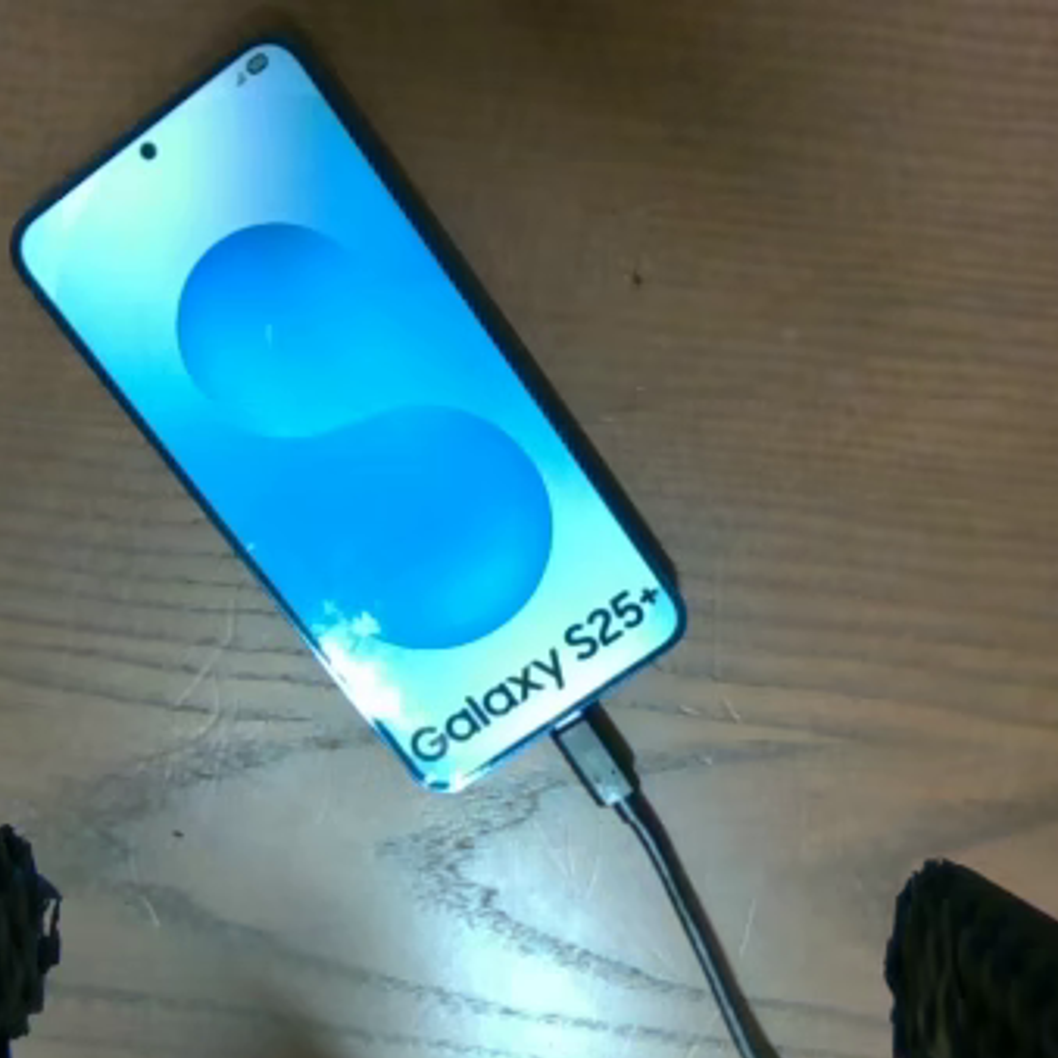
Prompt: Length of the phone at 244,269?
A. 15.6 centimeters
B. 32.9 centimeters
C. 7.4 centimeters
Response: A

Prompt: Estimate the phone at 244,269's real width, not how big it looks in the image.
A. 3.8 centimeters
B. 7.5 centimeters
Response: B

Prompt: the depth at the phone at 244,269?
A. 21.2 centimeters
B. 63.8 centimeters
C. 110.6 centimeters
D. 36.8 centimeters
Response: A

